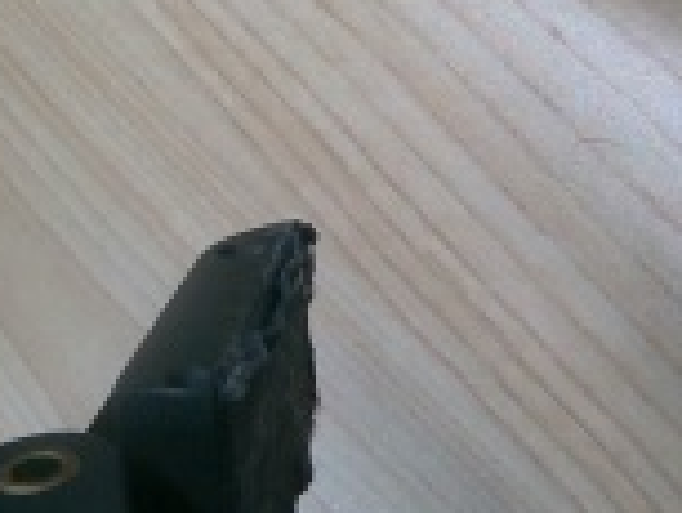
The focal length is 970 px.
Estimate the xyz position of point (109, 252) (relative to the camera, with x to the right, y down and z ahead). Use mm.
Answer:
(-41, -1, 181)

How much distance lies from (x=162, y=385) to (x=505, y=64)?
0.315 ft

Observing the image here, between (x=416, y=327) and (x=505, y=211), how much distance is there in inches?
0.89

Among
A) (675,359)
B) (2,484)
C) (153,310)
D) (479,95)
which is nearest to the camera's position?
(2,484)

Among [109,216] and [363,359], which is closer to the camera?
[363,359]

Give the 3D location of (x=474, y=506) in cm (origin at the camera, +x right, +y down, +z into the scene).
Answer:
(2.0, 3.6, 14.0)

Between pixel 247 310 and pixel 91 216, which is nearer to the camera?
pixel 247 310

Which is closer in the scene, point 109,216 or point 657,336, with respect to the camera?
point 657,336

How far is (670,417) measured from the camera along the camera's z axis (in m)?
0.13

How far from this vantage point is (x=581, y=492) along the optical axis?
0.437 feet

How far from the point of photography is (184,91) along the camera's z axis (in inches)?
7.09

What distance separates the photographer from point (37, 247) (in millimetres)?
189

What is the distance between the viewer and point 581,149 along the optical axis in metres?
0.14

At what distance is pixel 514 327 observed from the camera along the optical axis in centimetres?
14.2

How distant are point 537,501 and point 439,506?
0.049 feet

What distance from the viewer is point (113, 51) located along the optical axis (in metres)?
0.19

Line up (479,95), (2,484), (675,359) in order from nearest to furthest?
(2,484) < (675,359) < (479,95)

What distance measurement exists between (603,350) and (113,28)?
11.3cm

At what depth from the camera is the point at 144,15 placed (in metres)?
0.19

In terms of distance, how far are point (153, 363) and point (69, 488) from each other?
0.038ft

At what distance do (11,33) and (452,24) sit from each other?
0.10 m

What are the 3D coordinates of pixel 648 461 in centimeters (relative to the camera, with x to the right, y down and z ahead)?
(4.2, 2.8, 13.0)

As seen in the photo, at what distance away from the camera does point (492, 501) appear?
0.14 meters
